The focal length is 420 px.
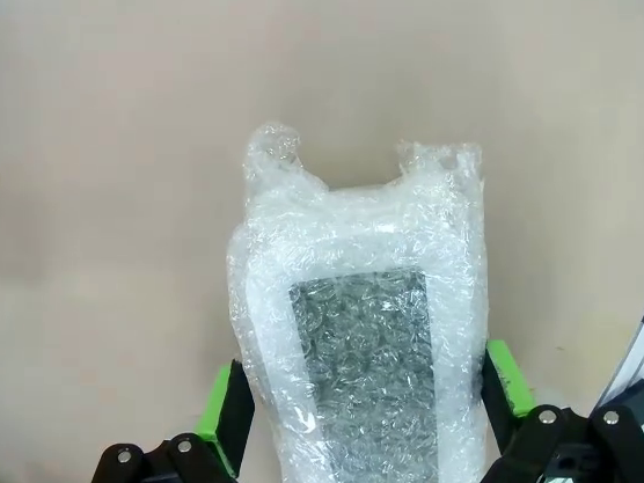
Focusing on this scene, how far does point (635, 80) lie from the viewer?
146mm

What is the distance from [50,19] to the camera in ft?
0.501

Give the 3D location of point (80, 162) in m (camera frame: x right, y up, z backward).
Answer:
(-0.113, 0.037, -0.171)

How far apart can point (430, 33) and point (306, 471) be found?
171 millimetres

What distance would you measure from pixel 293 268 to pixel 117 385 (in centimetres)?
15.9

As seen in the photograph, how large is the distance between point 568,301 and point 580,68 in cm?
11.0

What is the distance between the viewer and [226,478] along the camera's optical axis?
0.262 ft

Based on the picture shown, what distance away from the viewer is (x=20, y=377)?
0.691 ft

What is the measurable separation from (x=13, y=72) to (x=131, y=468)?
0.644 ft

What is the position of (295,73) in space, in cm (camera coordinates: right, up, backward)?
(-1.1, 6.7, -15.7)

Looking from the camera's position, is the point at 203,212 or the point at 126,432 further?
the point at 126,432

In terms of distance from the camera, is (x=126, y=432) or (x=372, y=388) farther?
(x=126, y=432)

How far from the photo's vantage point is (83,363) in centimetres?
20.2

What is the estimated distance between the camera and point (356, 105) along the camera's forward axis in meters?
0.159

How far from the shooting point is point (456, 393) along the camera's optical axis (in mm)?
120

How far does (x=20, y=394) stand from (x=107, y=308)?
0.118 m

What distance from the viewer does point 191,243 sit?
0.179 metres

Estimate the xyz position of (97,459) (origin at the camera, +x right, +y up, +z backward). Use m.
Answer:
(-0.152, -0.143, -0.225)

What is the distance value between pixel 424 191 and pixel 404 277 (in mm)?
23

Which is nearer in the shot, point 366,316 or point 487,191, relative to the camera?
point 366,316

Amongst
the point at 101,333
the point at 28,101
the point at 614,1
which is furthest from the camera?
the point at 101,333

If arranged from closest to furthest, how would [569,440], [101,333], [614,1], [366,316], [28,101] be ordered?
[569,440] → [366,316] → [614,1] → [28,101] → [101,333]

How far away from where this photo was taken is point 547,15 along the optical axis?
0.469 feet
